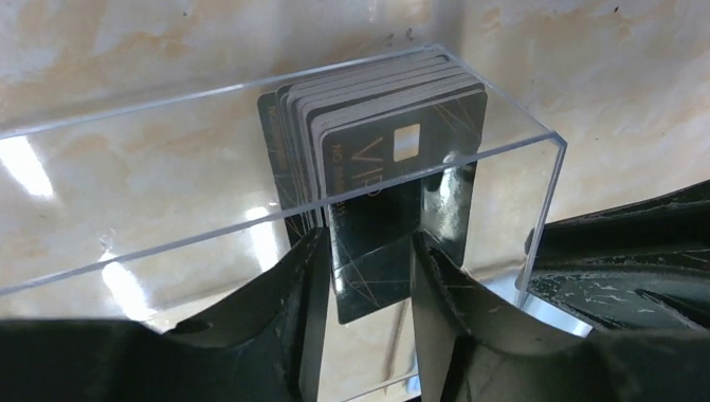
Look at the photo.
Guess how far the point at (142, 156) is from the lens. approximately 5.7 in
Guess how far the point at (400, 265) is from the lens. approximately 6.3 in
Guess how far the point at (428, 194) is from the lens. approximately 5.7 in
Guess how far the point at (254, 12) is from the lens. approximately 5.1 in
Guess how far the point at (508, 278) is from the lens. approximately 10.2 in
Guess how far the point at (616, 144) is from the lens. approximately 8.7 in
